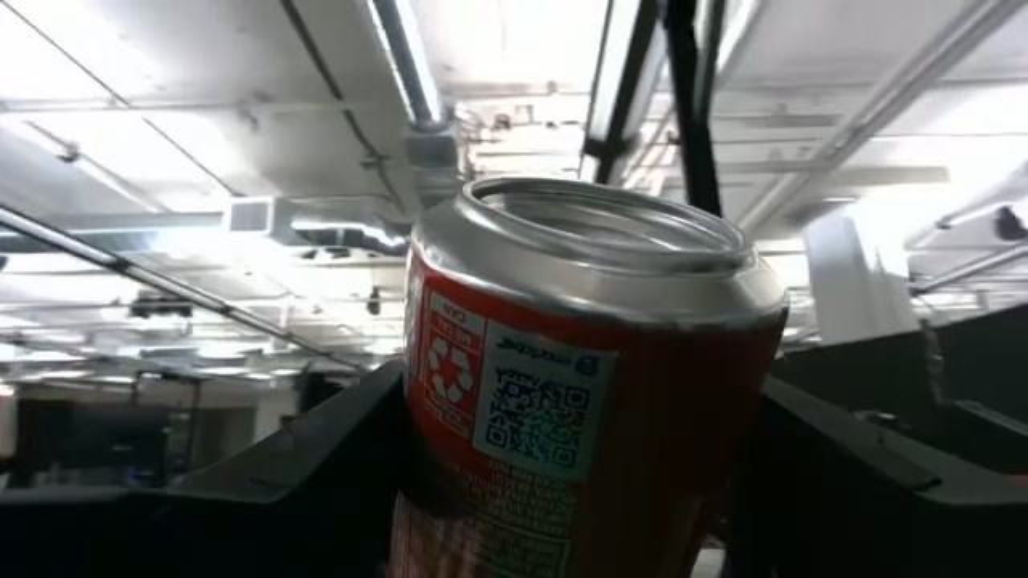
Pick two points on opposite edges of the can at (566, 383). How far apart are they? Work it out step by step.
Actual span ≈ 5.6 cm
Opposite edges: (403, 373), (759, 395)
Apparent span = √((759 − 403)² + (395 − 373)²) = 357 px
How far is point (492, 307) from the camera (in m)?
0.071
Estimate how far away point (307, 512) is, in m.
0.062
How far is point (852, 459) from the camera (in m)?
0.067
